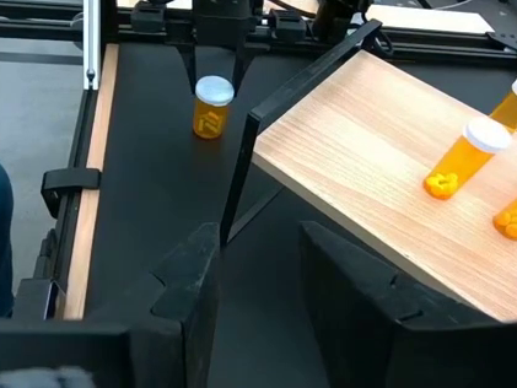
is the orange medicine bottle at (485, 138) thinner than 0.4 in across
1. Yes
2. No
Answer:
2
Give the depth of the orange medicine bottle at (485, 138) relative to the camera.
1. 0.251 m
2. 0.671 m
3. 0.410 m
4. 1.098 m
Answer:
1
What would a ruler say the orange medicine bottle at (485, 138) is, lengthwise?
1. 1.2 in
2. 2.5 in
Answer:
2
